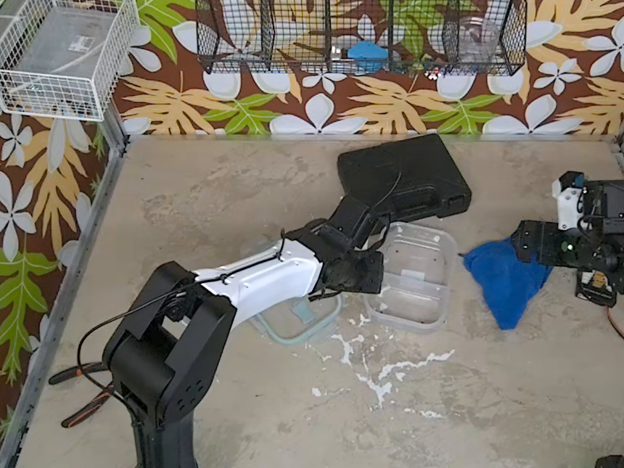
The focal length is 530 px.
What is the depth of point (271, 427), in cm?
84.2
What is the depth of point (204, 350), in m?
0.483
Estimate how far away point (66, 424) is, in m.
0.823
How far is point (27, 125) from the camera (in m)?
0.921
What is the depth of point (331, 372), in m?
0.894
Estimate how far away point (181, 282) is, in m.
0.514
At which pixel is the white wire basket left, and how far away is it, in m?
(59, 47), 0.866 m
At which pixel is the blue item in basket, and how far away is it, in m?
(371, 57), 0.958 m
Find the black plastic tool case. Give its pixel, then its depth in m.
(419, 177), 1.090 m
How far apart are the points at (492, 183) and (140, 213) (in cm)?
74.6
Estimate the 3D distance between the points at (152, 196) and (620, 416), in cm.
95.7
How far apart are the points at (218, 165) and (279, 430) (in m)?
0.585
